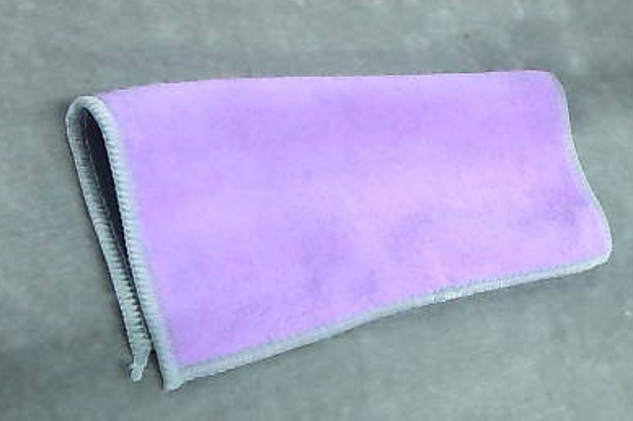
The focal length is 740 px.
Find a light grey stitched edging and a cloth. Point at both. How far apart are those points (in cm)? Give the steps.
Light grey stitched edging: at (123, 250), depth: about 28.2 cm
Cloth: at (273, 214), depth: about 31.1 cm
Difference in the image plane: about 5.6 cm
Depth difference = 31.1 - 28.2 = 2.9 cm
Total distance = sqrt(difference in the image plane^2 + depth difference^2) = sqrt(5.6^2 + 2.9^2) = 6.3 cm
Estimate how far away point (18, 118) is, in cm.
28.3
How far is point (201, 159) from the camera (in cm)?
29.6
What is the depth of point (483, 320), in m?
0.364
